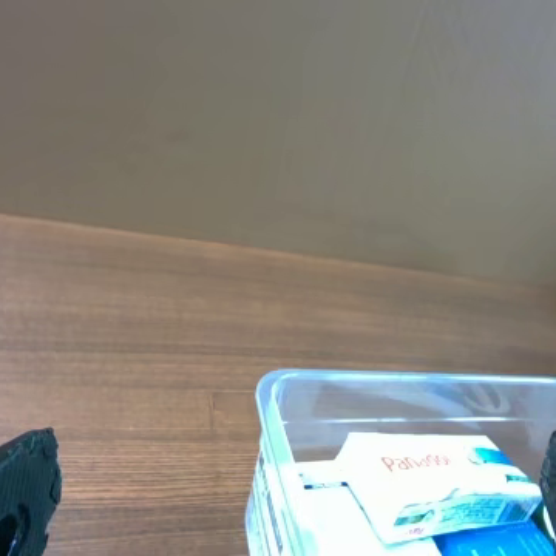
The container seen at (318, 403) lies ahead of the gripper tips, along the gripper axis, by 15 centimetres.
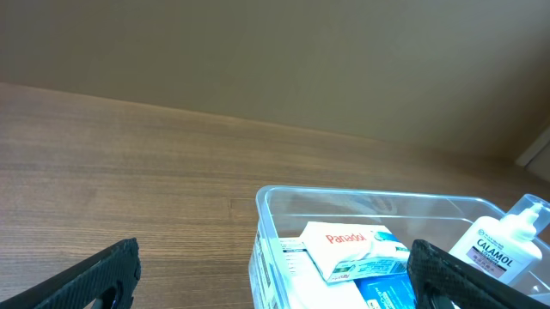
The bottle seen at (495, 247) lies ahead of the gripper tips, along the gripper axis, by 15 centimetres.
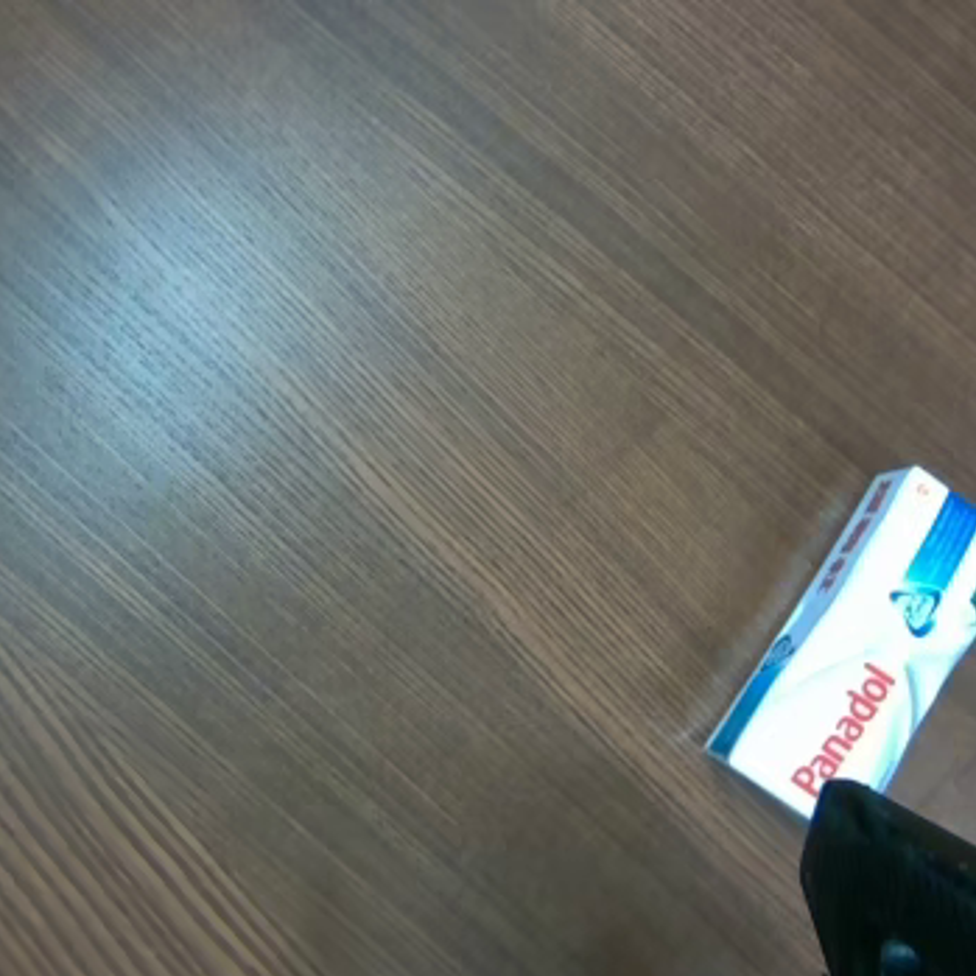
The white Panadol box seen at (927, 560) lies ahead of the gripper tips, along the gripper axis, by 19 centimetres.
